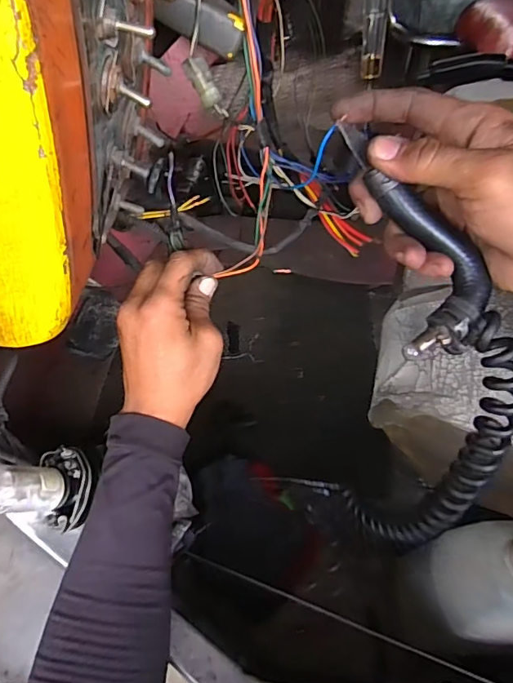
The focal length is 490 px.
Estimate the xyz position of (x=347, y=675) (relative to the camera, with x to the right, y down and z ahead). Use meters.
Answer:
(0.092, 0.346, 0.553)

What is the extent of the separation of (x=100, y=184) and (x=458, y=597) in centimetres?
43.2

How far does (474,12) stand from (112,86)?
0.848 meters

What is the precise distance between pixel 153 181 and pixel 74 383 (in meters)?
0.562

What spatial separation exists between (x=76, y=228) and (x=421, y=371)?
0.274 m

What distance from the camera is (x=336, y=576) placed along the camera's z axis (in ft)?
2.011

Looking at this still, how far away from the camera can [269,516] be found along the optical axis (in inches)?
24.96

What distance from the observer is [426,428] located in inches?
15.15

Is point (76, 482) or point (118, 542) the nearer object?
point (118, 542)

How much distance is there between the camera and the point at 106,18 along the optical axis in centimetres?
20.4

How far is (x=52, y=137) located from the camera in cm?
18.5

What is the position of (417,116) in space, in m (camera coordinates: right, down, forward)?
(0.092, -0.132, 0.282)

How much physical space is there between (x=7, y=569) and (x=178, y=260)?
21.41 inches

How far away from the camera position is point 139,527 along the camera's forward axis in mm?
338

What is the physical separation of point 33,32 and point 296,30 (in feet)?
4.771

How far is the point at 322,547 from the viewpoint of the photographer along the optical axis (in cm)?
62.9

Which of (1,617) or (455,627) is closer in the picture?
(455,627)

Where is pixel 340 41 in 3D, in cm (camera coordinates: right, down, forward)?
(26.3, -96.2, 150.5)

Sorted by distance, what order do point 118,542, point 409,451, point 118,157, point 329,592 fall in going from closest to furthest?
1. point 118,157
2. point 118,542
3. point 409,451
4. point 329,592

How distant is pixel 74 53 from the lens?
0.621 feet

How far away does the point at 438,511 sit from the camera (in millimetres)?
354

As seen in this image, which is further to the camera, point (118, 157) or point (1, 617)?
point (1, 617)

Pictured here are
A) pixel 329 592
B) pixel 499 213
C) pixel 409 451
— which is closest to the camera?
pixel 499 213
